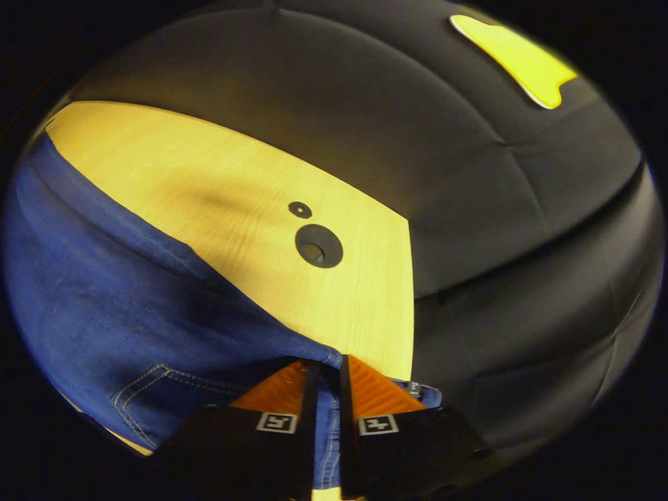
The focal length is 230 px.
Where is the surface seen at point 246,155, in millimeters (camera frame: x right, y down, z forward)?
(-97, -121, 214)

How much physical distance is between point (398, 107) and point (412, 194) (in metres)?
0.137

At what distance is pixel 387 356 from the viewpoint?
179 mm

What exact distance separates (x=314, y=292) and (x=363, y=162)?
0.605ft

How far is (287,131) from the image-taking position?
225mm

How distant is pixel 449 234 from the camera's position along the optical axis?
31.9cm

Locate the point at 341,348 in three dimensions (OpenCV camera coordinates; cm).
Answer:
(0.6, 8.7, 15.9)

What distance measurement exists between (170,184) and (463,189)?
32.6 centimetres

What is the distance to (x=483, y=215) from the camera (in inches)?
10.61

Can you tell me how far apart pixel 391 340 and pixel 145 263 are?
0.217m

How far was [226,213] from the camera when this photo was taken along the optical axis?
16.8cm

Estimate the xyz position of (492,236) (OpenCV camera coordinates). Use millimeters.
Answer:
(259, -27, 295)

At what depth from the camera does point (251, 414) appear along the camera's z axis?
58 millimetres

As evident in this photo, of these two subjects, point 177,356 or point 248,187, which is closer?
point 177,356

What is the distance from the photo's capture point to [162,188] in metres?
0.142

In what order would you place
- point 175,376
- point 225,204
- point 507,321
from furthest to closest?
point 507,321
point 225,204
point 175,376

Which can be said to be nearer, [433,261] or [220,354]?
[220,354]

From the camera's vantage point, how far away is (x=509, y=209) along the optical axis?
24.2 cm

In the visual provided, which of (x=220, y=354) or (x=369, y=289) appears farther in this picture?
(x=369, y=289)

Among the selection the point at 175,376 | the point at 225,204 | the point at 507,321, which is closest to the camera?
the point at 175,376

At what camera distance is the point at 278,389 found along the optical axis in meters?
0.088

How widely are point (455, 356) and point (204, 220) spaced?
0.495 meters

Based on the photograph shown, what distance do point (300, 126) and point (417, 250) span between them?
28.6 cm
